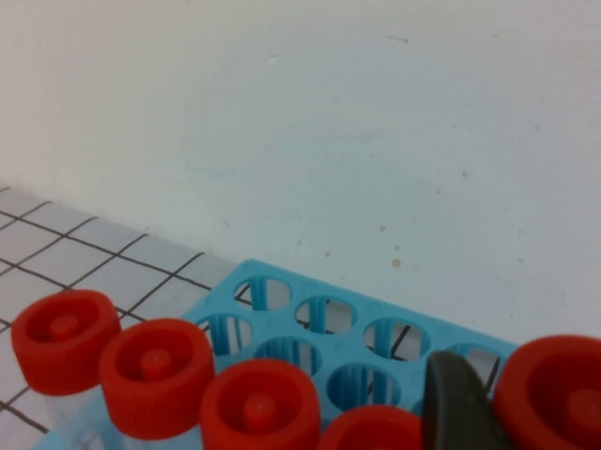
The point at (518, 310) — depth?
27.0cm.
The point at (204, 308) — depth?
23.2cm.
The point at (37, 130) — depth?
38.6cm.
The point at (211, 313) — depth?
22.9cm.
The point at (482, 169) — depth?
24.9cm.
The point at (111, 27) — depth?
31.3cm.
